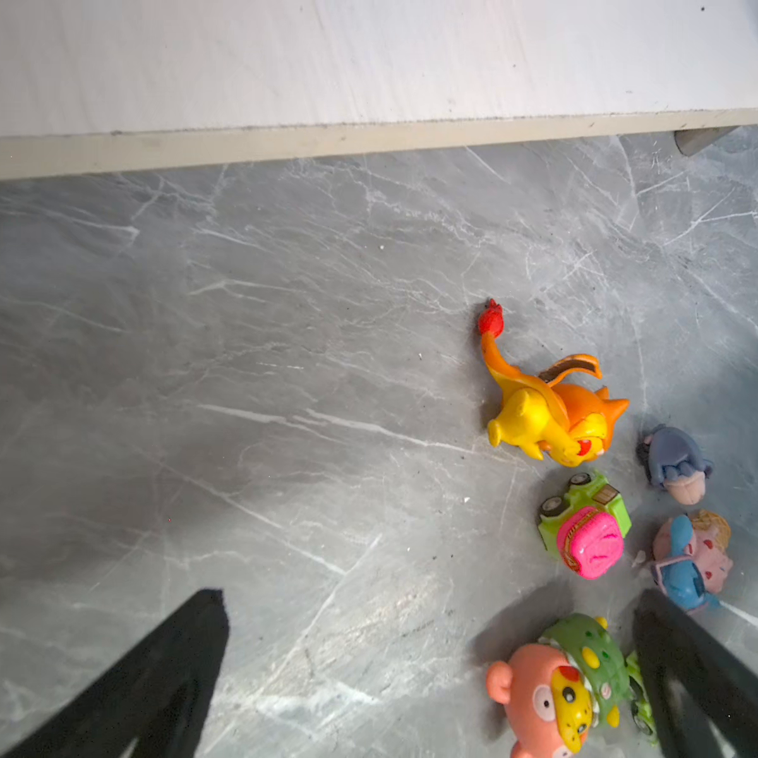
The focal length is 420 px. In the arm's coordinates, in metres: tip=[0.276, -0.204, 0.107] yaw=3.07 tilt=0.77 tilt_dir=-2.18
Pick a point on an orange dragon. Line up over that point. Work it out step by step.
Orange dragon: at (552, 414)
Going straight down, the gripper lands at: (332, 537)
Gap right in the picture: about 0.091 m
Gap up in the picture: about 0.049 m
Picture right, in the arm's axes = (cos(yaw), sin(yaw)) = (cos(3.07), sin(3.07)) = (-0.997, 0.072)
Picture up, in the arm's axes = (-sin(yaw), cos(yaw)) = (-0.072, -0.997)
Move = gap right * picture right + gap up * picture up = 0.091 * (-0.997, 0.072) + 0.049 * (-0.072, -0.997) = (-0.094, -0.042) m
Target = tip + move = (0.276, -0.204) + (-0.094, -0.042) = (0.182, -0.246) m
Distance to move = sqrt((-0.094)^2 + (-0.042)^2) = 0.103 m
Already lined up (within 0.02 m)? 0.103 >= 0.02, so no
